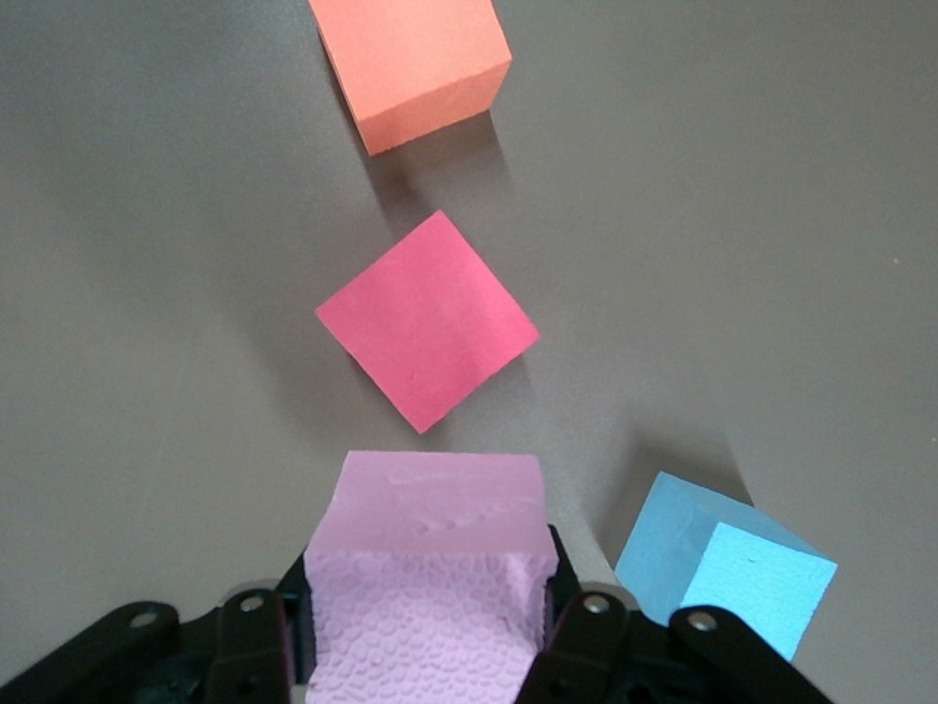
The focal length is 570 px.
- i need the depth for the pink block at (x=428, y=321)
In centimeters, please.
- 21.0 centimeters
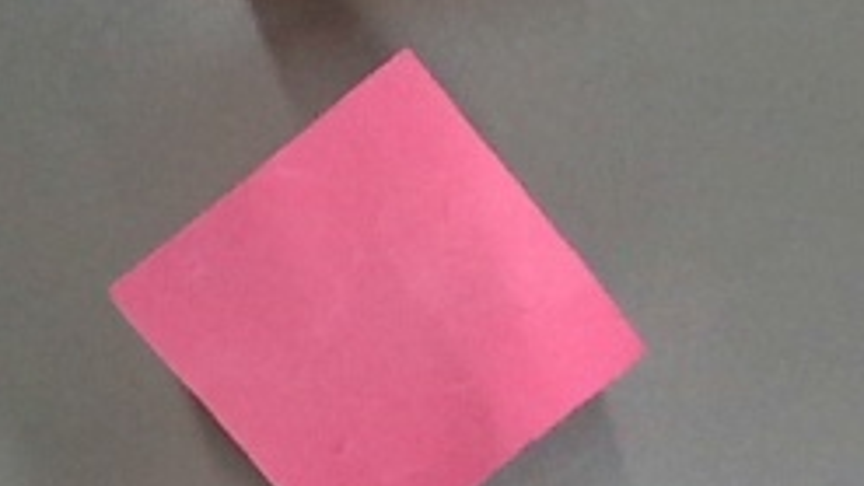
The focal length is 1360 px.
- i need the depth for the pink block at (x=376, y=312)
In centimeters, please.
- 21.0 centimeters
